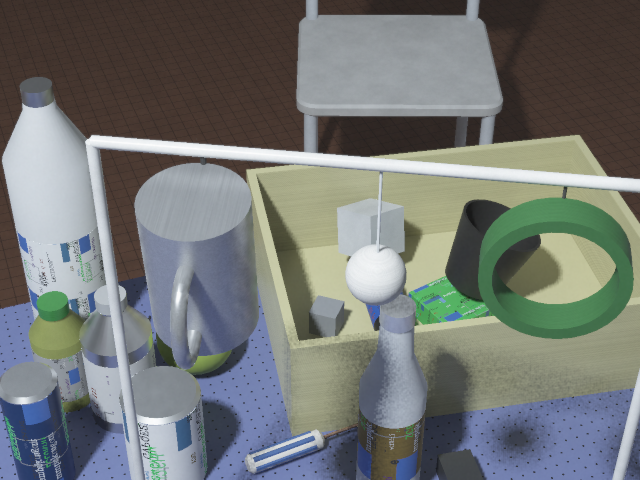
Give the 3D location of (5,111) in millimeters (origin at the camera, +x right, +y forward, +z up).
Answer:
(-894, 3238, 365)

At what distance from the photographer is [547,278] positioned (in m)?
1.330

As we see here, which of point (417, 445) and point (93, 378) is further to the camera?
point (93, 378)

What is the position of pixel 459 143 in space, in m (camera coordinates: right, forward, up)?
(0.356, 2.909, 0.246)

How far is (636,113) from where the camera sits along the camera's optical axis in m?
3.241

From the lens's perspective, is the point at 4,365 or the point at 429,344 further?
the point at 4,365

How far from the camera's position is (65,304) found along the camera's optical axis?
1105 millimetres

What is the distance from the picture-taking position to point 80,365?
3.730ft

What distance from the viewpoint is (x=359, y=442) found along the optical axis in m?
1.036

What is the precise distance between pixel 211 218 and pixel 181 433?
1.340 ft

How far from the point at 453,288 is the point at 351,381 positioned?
0.219 meters

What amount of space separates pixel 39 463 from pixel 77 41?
2700 millimetres

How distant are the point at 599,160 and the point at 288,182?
191.9 cm

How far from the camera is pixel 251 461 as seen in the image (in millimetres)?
1090

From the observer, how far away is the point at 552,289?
1314 mm

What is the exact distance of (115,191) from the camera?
2.934 m

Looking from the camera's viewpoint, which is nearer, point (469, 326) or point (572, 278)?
point (469, 326)
